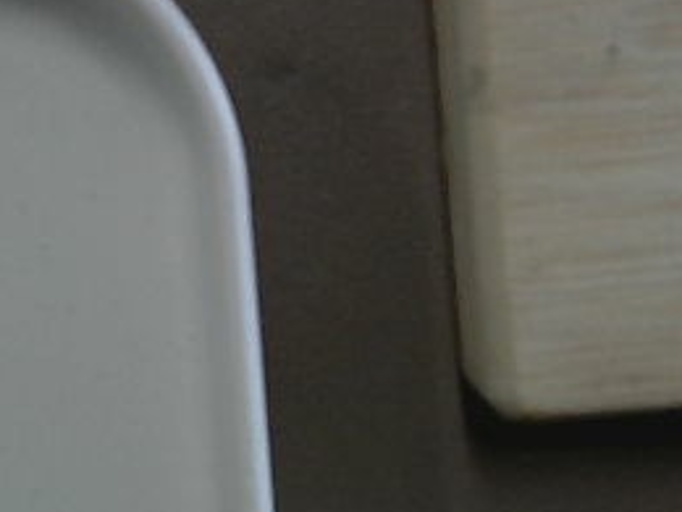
[request] Between the point at [203, 324] and the point at [145, 410], what's the distance?
1. 14 millimeters 2. 26 millimeters
[reply] 1
[request] How far from the camera would you say the point at [203, 324] is?
1. 158 millimeters 2. 264 millimeters
[reply] 1
[request] What is the true 3D distance from the point at [80, 258] to the point at [323, 114]?
1. 60 millimeters 2. 37 millimeters 3. 23 millimeters
[reply] 2
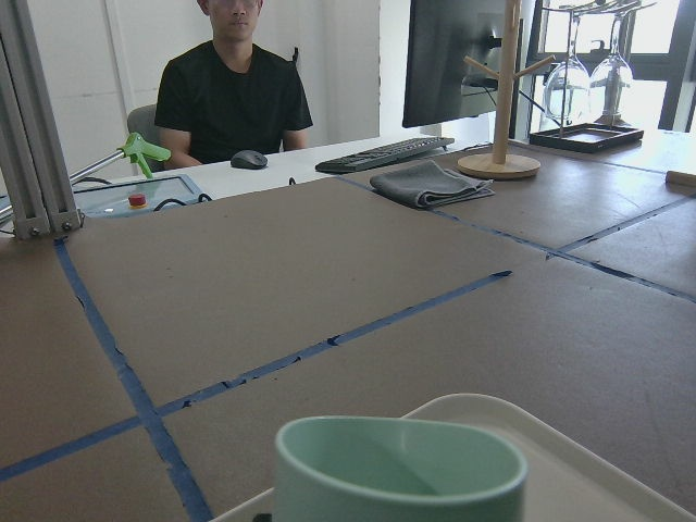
[request] Between the point at [246, 446] and the point at [330, 197], what's the distance?
1. 475 millimeters 2. 303 millimeters 3. 745 millimeters
[reply] 1
[request] How far from the camera would you say the point at [165, 369] is?
1. 700 millimeters 2. 337 millimeters 3. 162 millimeters
[reply] 2
[request] What is the true 3D distance from the point at [156, 149] to the point at [320, 384]?
1. 725 millimeters 2. 1089 millimeters
[reply] 2
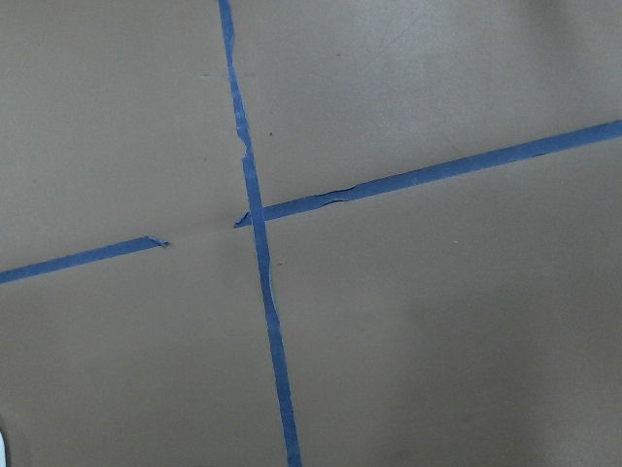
[request] Between the point at [276, 108] and the point at [376, 124], what's the distance?
1. 121 millimeters 2. 47 millimeters 3. 75 millimeters 4. 29 millimeters
[reply] 3
[request] How far from the camera would you say the point at [465, 133] is?
1. 979 millimeters 2. 439 millimeters 3. 294 millimeters 4. 655 millimeters
[reply] 3
[request] What is the true 3D distance from the point at [114, 32] to the point at [242, 374]?
1. 299 millimeters 2. 165 millimeters
[reply] 1
